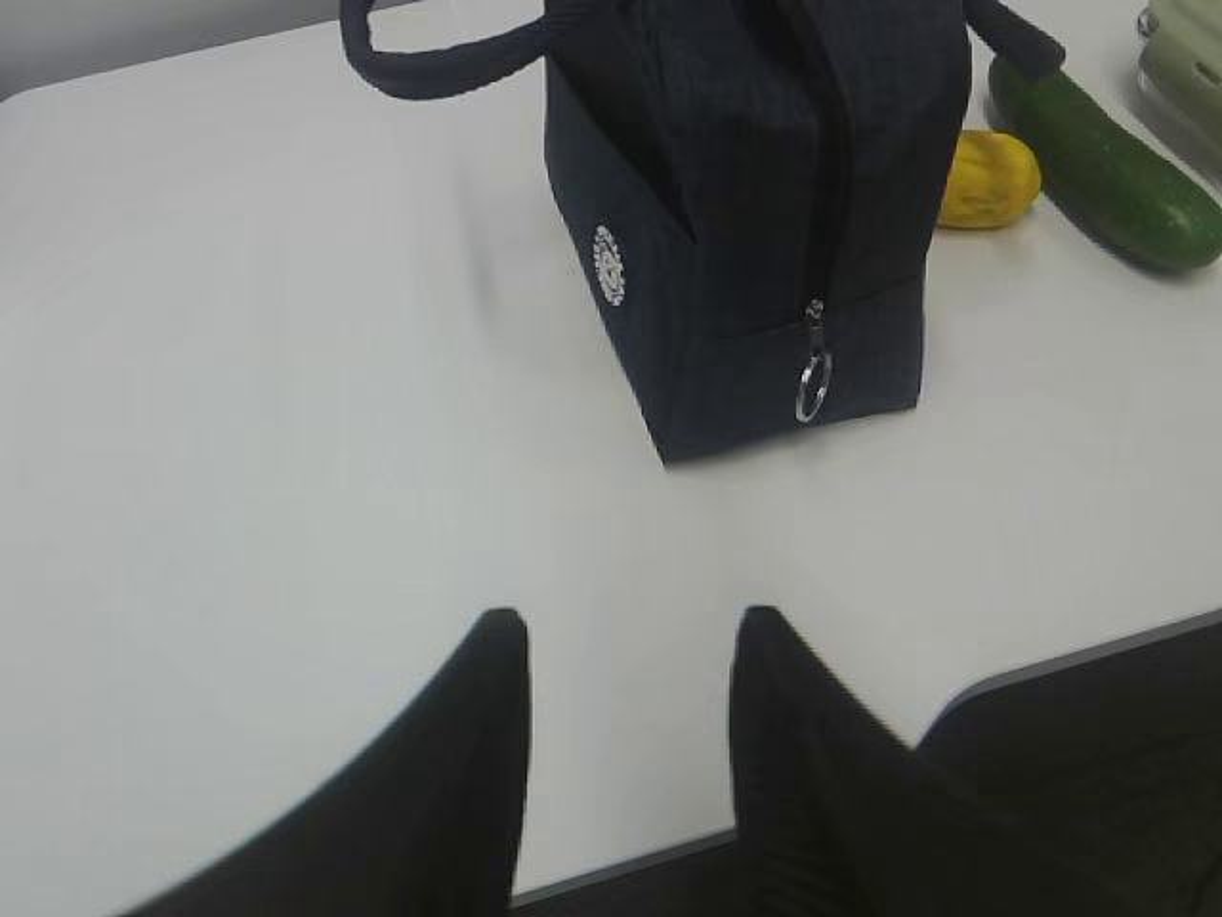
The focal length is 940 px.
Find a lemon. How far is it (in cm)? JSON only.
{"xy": [990, 182], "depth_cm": 45.6}
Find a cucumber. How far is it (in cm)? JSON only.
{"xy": [1108, 163], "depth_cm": 46.1}
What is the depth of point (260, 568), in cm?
40.5
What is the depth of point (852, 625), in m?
0.364
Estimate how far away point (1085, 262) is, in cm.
46.5
